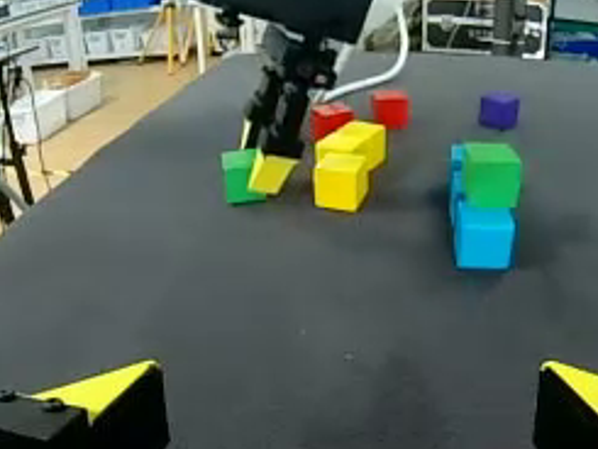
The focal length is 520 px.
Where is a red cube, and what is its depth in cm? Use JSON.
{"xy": [389, 103], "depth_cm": 50.3}
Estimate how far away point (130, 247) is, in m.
0.311
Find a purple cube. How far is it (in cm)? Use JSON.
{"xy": [496, 108], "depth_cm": 50.6}
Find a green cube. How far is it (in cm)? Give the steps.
Position in the image: (491, 169)
Opposite edges: (493, 145), (493, 208)
Span in pixels = 208 − 145 = 63 px
Physical span ≈ 3.7 cm
Depth = focal length × physical span / span in pixels = 520 × 3.7 / 63 = 30.5 cm
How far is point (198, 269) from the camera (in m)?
0.293
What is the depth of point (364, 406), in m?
0.204
